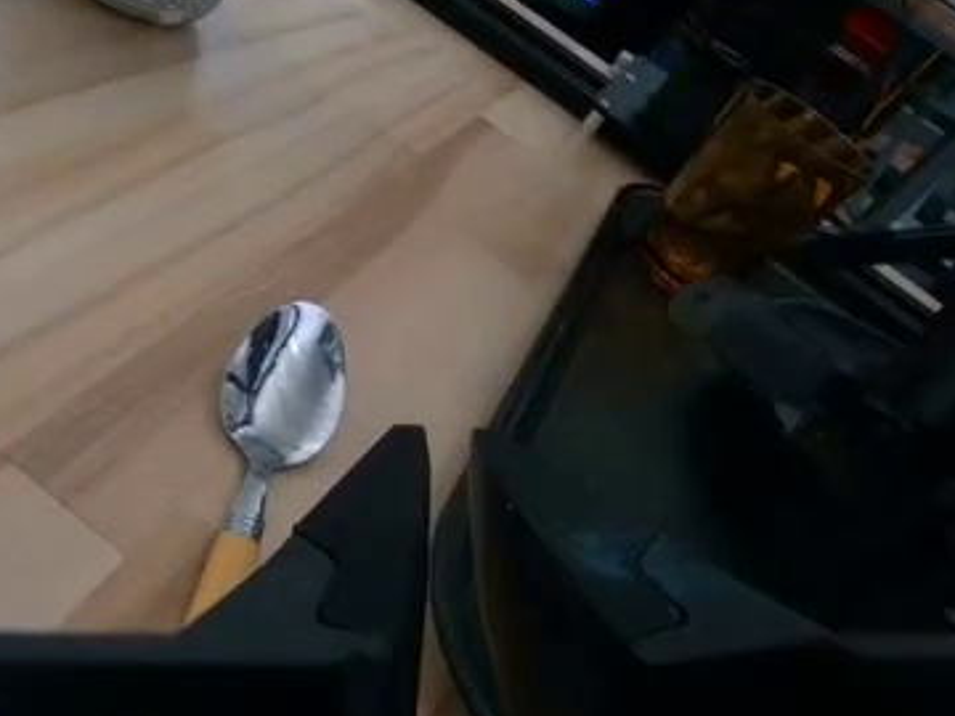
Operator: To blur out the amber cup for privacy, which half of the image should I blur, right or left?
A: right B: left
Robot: A
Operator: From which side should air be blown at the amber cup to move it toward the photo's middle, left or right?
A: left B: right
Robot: B
